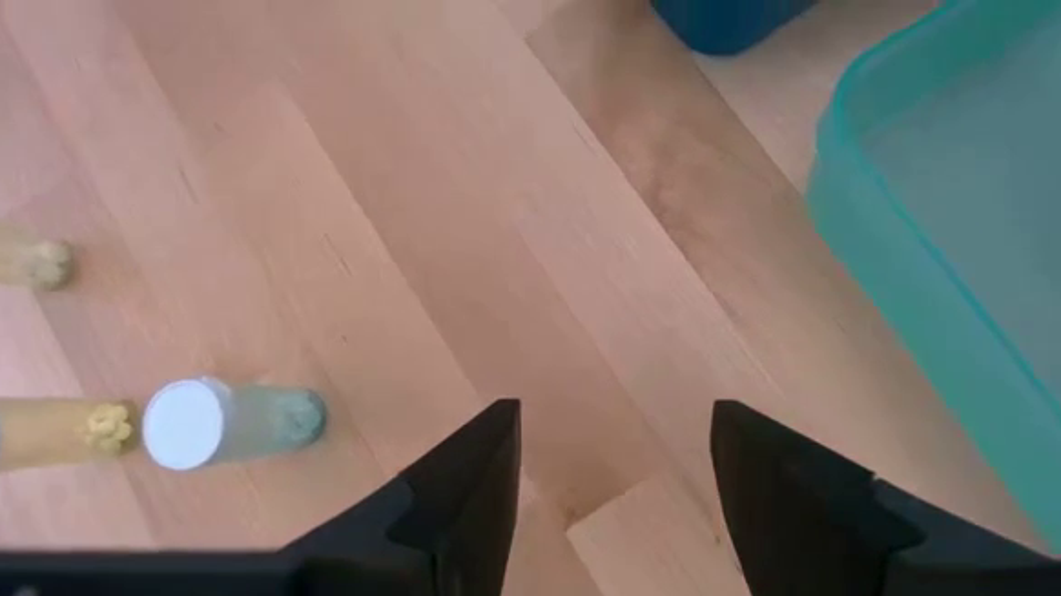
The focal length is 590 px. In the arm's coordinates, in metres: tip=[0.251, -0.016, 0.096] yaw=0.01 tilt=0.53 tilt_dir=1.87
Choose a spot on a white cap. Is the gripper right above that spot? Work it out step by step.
White cap: pixel (188, 411)
Going straight down, the gripper lands at: (643, 424)
Error right in the image: about -0.126 m
Error up in the image: about 0.003 m
Image right, in the arm's axes = (cos(yaw), sin(yaw)) = (cos(0.01), sin(0.01)) = (1.000, 0.010)
Image up, in the arm's axes = (-sin(yaw), cos(yaw)) = (-0.010, 1.000)
Move = error right * image right + error up * image up = -0.126 * (1.000, 0.010) + 0.003 * (-0.010, 1.000) = (-0.126, 0.002) m
Target = tip + move = (0.251, -0.016) + (-0.126, 0.002) = (0.125, -0.014) m
Distance to move = sqrt((-0.126)^2 + 0.002^2) = 0.126 m
Lined up (within 0.02 m)? 0.126 >= 0.02, so no
